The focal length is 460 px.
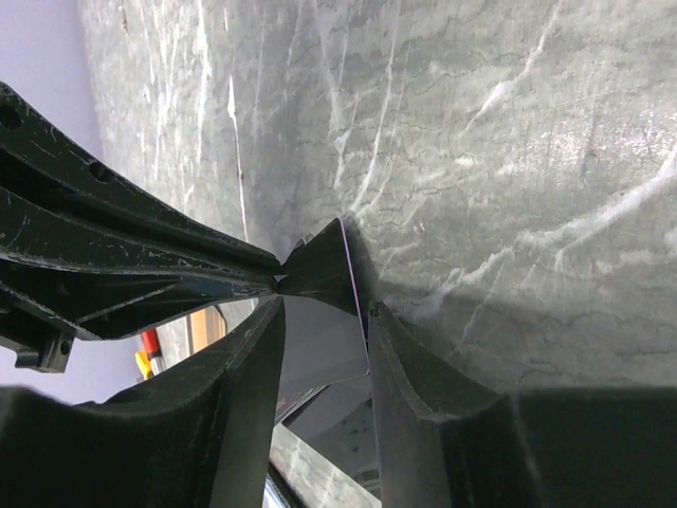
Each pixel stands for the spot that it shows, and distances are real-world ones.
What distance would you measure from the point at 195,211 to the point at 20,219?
0.576ft

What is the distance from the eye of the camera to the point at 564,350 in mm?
101

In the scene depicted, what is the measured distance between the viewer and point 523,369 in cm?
11.1

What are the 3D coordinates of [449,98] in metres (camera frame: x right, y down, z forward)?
(0.028, -0.039, 0.114)

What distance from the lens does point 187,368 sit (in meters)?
0.089

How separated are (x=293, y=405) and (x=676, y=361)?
0.531ft

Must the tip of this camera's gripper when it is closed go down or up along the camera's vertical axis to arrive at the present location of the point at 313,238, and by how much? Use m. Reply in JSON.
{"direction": "up", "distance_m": 0.024}

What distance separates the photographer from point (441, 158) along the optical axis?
12.0cm

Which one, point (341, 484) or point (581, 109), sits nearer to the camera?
point (581, 109)

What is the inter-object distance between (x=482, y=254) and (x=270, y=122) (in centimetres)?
12.0

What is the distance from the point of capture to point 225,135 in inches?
9.61

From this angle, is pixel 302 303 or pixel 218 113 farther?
pixel 218 113

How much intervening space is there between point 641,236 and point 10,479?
3.76 inches

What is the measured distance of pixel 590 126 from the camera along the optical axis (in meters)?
0.087

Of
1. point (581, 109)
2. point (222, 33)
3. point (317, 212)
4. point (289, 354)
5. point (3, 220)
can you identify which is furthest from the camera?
point (222, 33)

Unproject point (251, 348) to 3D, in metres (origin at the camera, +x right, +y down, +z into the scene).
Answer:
(-0.019, 0.021, 0.100)

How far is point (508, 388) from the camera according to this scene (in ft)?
0.381

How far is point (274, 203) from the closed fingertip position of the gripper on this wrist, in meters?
0.077

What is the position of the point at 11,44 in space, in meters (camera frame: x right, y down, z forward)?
(-0.418, -0.267, 0.581)

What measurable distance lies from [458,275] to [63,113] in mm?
678

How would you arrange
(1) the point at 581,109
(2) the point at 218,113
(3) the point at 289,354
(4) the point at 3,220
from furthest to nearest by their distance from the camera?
(2) the point at 218,113 > (3) the point at 289,354 > (4) the point at 3,220 > (1) the point at 581,109

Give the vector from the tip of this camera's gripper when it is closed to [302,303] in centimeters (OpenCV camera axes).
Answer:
(-1.0, 0.2, 3.9)

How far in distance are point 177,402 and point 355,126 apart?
0.349 ft

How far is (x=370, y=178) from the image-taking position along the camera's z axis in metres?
0.147

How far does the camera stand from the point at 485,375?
4.80 inches

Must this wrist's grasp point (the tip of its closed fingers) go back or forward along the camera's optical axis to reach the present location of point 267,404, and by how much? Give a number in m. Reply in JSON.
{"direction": "back", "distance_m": 0.042}
